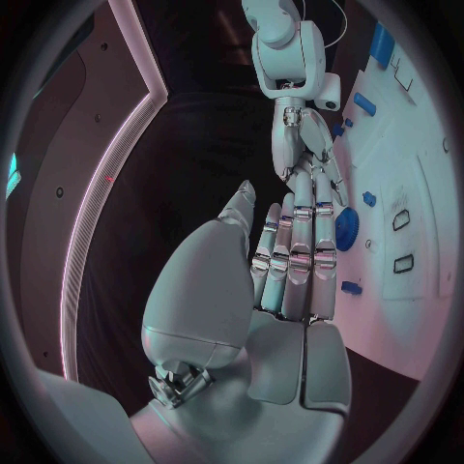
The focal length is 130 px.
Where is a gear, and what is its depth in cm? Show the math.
Location: (347, 229)
Edges: (347, 207), (347, 250)
Apparent size = 250 - 207 = 43 px
True size: about 5.8 cm
Distance from the camera = focal length * true size / apparent size = 130 * 5.8 / 43 = 17.5 cm
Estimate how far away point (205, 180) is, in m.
0.701
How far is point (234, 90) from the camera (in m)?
0.822
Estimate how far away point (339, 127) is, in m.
0.227
